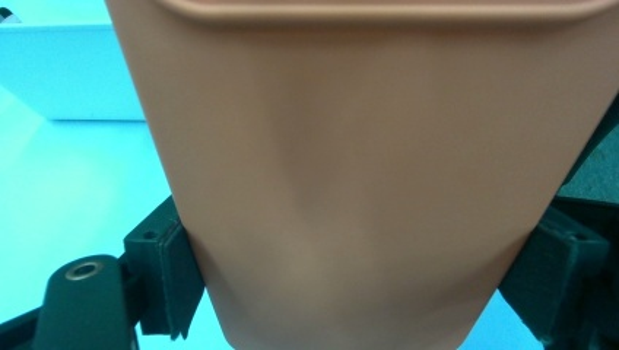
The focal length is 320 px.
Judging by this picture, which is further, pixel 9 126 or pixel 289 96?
pixel 9 126

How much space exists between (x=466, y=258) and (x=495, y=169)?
0.024m

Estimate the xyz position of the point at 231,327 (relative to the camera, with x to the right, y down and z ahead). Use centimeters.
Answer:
(-2.2, 4.4, 9.0)

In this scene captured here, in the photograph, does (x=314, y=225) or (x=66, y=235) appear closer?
(x=314, y=225)

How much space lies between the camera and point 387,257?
0.215 feet

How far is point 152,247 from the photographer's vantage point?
61 millimetres

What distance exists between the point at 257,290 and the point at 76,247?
204 mm

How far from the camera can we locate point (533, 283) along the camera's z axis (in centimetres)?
6.7

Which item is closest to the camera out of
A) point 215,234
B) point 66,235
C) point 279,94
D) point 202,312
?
point 279,94

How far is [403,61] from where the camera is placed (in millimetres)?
41

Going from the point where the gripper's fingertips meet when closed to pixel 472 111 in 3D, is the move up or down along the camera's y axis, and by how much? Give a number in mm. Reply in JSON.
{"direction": "up", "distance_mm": 17}

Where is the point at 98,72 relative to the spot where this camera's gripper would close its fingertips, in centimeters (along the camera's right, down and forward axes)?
(-16.1, -8.1, 11.1)

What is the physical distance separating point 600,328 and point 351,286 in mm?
45

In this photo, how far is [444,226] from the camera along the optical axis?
60mm

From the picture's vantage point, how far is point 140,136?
0.267m

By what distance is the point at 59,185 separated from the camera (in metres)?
0.244

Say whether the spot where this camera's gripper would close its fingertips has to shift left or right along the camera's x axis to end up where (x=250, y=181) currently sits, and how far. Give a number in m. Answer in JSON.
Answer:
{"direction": "left", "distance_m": 0.020}

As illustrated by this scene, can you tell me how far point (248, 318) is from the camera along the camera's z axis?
8.4 centimetres

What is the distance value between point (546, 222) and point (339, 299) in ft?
0.155

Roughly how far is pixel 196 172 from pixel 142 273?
27 millimetres

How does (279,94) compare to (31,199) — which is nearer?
(279,94)

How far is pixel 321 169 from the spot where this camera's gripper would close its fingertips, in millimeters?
63

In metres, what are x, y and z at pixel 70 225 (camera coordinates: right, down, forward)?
(-0.171, 0.036, 0.224)

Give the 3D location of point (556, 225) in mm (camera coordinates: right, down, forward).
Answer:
(50, 10, 63)

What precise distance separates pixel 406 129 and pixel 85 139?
305mm

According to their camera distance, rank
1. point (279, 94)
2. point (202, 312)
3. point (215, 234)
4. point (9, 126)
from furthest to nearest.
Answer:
point (9, 126) → point (202, 312) → point (215, 234) → point (279, 94)

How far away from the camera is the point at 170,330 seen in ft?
0.219
